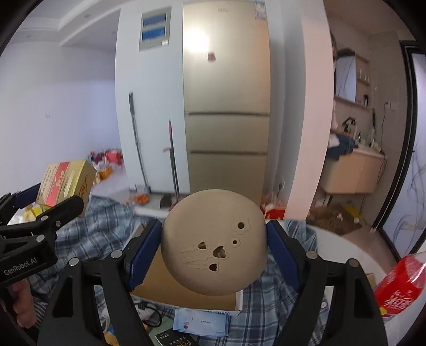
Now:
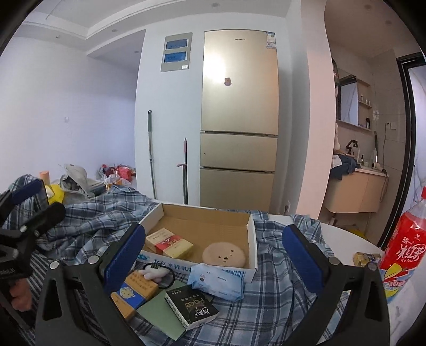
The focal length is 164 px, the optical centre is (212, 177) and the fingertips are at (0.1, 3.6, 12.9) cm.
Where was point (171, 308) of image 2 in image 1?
out of view
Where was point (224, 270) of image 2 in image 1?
[208, 312]
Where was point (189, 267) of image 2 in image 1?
[174, 307]
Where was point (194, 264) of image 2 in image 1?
[177, 308]
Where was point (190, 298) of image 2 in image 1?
[177, 341]
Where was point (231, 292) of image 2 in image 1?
[215, 334]
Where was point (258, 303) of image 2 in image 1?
[243, 337]
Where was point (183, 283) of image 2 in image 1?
[170, 321]
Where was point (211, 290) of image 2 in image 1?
[196, 333]
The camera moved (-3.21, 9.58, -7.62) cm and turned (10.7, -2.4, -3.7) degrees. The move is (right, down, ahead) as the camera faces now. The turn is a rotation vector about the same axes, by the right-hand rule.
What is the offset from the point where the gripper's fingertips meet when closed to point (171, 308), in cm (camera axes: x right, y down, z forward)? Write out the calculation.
Same point in image 1: out of view, so can't triangulate
Depth by eye ≈ 16.4 cm
Right of the camera ≈ -5.6 cm
Down from the camera ≈ 17.8 cm
Offset = (right, down, depth) - fingertips = (-5.6, 17.8, 16.4) - (0.1, 3.6, 12.9) = (-5.7, 14.2, 3.5) cm
Is that point where the fingertips would close? no
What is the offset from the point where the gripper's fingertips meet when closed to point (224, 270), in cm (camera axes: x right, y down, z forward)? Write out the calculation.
Same point in image 1: (208, 312)
Lens distortion: too large to triangulate
Depth by eye ≈ 22.6 cm
Right of the camera ≈ 1.8 cm
Down from the camera ≈ 14.5 cm
Offset = (right, down, depth) - fingertips = (1.8, 14.5, 22.6) - (0.1, 3.6, 12.9) = (1.7, 10.9, 9.7) cm
Is that point where the fingertips would close? no
